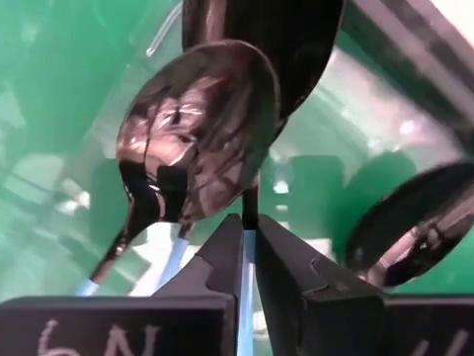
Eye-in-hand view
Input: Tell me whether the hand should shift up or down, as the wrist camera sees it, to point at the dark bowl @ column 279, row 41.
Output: up
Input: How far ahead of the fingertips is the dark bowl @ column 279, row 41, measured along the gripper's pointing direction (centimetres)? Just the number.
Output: 1.1
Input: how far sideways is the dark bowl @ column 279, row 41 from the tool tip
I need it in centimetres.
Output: 0.7 right
